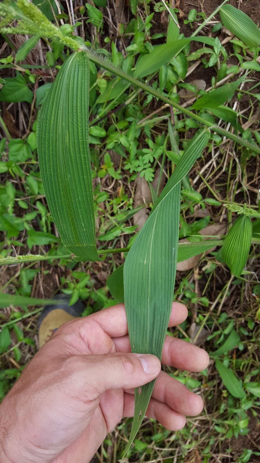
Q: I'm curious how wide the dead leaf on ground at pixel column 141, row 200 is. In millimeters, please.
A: 28
